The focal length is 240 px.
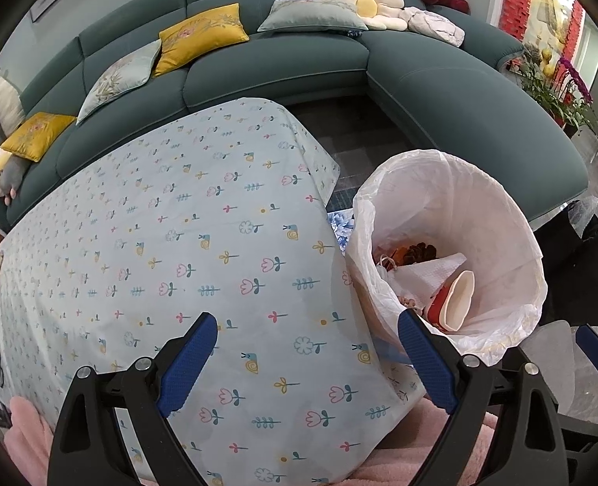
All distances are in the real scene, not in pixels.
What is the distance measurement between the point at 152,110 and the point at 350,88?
76.4cm

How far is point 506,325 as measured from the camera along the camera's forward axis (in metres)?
0.165

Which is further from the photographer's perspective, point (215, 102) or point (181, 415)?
point (215, 102)

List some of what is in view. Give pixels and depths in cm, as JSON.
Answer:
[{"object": "flower-print tablecloth", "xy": [167, 244], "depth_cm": 26.2}]

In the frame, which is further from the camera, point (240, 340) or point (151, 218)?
point (151, 218)

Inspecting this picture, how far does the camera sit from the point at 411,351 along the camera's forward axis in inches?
3.65

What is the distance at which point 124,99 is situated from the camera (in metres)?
0.652

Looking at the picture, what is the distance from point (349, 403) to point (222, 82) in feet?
2.965

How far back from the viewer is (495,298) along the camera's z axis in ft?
0.824

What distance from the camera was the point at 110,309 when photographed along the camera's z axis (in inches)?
8.89

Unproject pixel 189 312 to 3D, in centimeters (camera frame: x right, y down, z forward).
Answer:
(-11.1, 7.0, 22.0)

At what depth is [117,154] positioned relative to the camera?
15.29 inches

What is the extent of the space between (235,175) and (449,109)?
0.546 meters

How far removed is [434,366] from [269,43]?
3.335ft

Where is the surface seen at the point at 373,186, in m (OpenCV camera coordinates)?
(0.074, -0.056, 0.228)

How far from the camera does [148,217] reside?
0.287 meters

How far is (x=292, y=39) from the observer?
0.684 m
